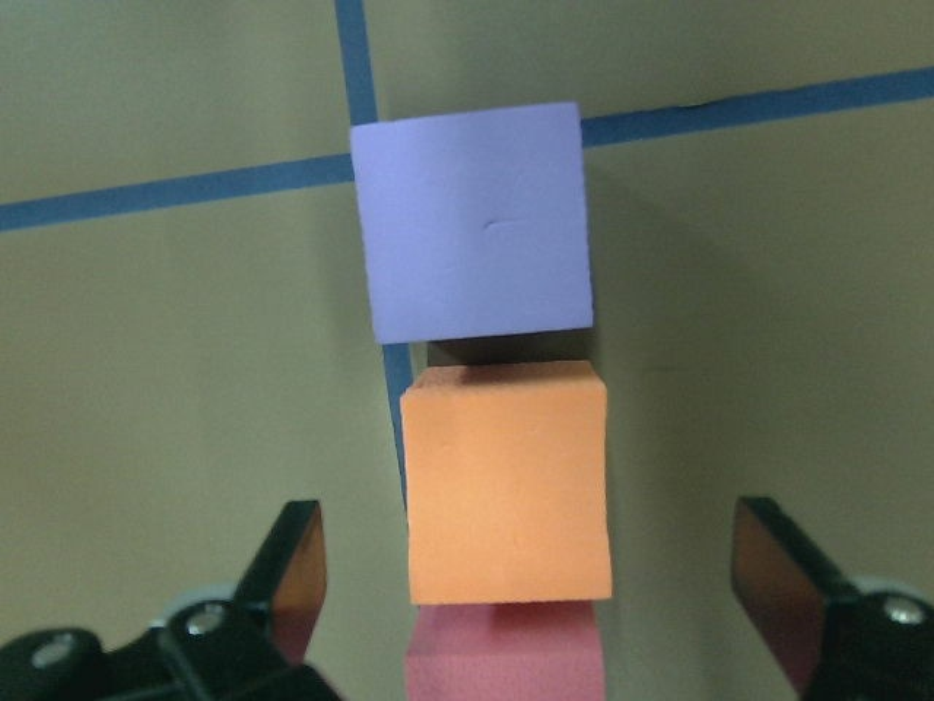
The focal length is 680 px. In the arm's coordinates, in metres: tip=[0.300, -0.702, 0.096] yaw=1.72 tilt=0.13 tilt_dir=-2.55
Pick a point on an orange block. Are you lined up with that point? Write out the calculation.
Orange block: at (504, 438)
Where the gripper would land: (529, 475)
Offset right in the picture ≈ -0.007 m
Offset up in the picture ≈ 0.010 m
Picture right, in the arm's axes = (cos(yaw), sin(yaw)) = (cos(1.72), sin(1.72)) = (-0.149, 0.989)
Picture up, in the arm's axes = (-sin(yaw), cos(yaw)) = (-0.989, -0.149)
Move = offset right * picture right + offset up * picture up = -0.007 * (-0.149, 0.989) + 0.010 * (-0.989, -0.149) = (-0.009, -0.008) m
New position = tip + move = (0.300, -0.702) + (-0.009, -0.008) = (0.291, -0.710) m
Length of the move = sqrt((-0.009)^2 + (-0.008)^2) = 0.012 m
Lined up (within 0.02 m)? 0.012 < 0.02, so yes
